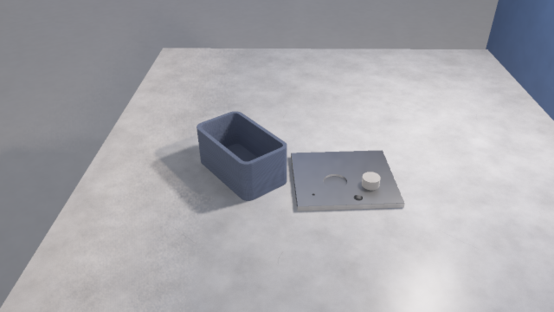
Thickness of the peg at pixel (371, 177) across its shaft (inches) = 1.1
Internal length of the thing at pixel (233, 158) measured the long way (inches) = 5.5
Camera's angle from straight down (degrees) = 56
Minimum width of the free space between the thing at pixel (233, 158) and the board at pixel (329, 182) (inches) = 0.4
